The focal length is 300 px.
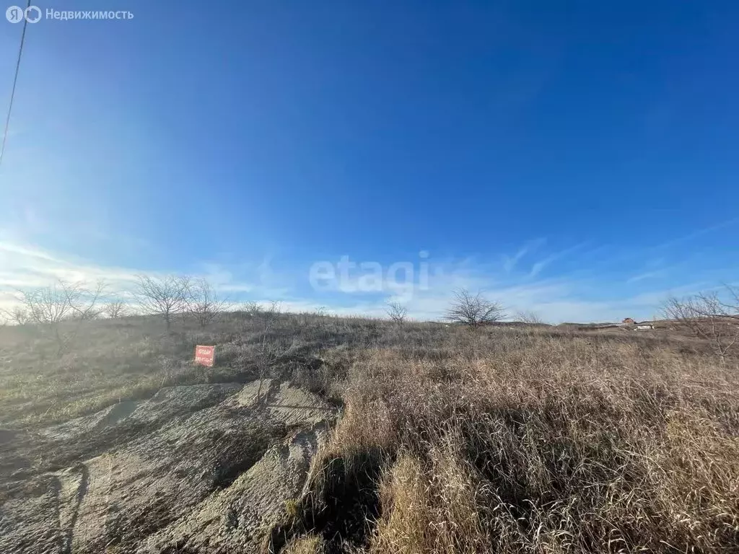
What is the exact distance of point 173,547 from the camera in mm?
3164

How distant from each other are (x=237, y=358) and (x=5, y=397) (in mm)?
6136

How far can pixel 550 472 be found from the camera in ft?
9.75

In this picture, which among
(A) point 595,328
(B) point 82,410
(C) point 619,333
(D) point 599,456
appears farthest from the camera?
(A) point 595,328

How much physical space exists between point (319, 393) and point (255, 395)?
178 centimetres

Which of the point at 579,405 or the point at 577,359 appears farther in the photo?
the point at 577,359

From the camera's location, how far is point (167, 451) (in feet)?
17.5

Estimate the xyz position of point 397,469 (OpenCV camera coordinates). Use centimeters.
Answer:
(31, 215, 335)

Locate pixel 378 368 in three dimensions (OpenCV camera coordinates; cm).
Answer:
(26, 259, 854)

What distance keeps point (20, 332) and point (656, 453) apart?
33.2 meters

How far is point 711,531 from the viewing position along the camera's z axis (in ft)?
6.71

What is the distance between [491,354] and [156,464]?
30.8 ft

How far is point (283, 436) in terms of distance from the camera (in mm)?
5594

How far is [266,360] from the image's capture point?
1137cm

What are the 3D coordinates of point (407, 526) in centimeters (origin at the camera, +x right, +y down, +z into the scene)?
(33, 214, 258)

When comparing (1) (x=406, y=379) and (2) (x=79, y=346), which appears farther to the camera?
(2) (x=79, y=346)

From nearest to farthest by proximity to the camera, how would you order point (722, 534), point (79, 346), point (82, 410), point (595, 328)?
point (722, 534) → point (82, 410) → point (79, 346) → point (595, 328)

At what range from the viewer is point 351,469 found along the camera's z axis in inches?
150

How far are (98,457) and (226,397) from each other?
305 cm

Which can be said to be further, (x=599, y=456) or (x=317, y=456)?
(x=317, y=456)

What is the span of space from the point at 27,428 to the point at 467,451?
30.1 feet

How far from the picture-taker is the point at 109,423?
6711 millimetres

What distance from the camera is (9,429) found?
21.2ft
